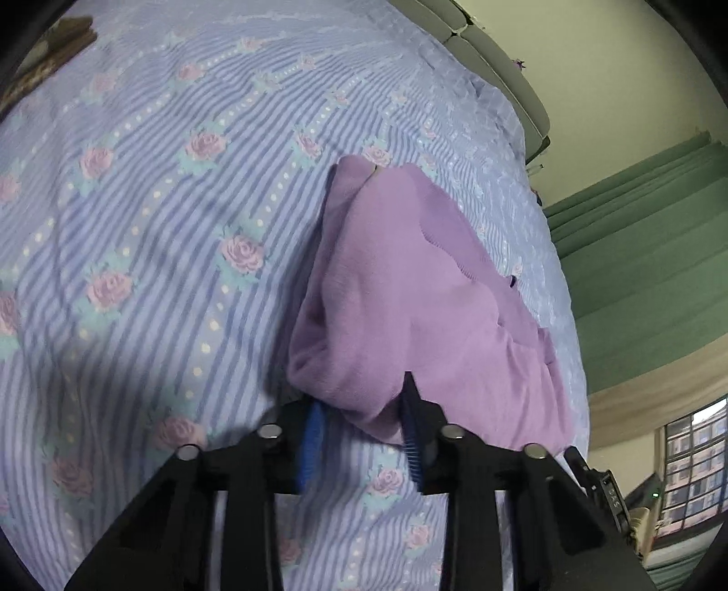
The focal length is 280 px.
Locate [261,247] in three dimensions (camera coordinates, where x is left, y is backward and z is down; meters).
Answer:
(0.046, -0.123, -0.029)

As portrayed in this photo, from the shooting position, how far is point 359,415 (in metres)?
0.105

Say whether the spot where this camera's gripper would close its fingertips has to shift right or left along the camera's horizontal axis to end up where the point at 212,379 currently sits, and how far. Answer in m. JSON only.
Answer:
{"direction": "left", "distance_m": 0.057}

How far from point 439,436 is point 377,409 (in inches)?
1.18

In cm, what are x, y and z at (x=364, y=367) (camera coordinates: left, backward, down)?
(-0.2, -9.9, 2.1)

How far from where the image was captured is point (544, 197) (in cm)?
186.1

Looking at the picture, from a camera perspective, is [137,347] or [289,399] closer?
[137,347]

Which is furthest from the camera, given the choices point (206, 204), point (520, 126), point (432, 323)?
point (520, 126)

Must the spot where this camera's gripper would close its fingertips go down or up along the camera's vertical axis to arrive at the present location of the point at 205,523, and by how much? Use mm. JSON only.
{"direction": "down", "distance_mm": 21}

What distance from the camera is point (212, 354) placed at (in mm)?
99

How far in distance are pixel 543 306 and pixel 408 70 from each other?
1.643ft

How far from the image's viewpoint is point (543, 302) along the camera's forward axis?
407 millimetres

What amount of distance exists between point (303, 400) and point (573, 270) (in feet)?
6.651

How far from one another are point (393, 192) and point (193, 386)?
0.441 ft

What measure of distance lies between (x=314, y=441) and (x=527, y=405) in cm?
18.2

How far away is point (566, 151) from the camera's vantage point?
4.730 feet

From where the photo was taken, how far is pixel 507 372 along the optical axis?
183 millimetres

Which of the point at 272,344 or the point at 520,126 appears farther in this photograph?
the point at 520,126

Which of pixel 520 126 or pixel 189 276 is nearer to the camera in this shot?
pixel 189 276

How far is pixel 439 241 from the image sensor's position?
0.191 metres

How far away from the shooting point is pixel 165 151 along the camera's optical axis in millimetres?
98

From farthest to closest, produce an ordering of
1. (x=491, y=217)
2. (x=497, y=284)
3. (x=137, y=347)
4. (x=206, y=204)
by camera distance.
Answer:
(x=491, y=217), (x=497, y=284), (x=206, y=204), (x=137, y=347)

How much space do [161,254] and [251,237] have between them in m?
0.043

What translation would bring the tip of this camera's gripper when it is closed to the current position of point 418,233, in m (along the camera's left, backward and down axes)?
(-0.034, -0.024, -0.078)

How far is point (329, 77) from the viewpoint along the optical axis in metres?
0.194

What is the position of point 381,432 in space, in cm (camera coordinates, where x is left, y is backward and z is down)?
(-1.0, -11.4, 5.4)

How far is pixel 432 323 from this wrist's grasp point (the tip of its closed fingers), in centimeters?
4.7
